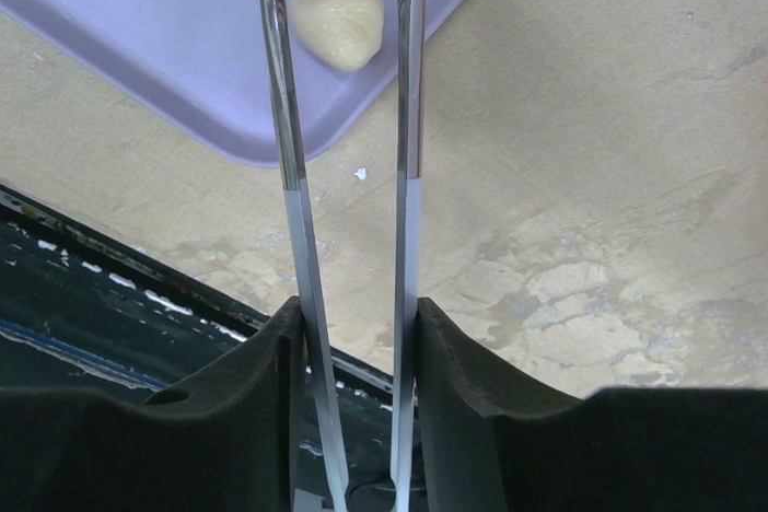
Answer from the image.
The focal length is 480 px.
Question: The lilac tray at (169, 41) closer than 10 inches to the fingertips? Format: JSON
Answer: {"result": true}

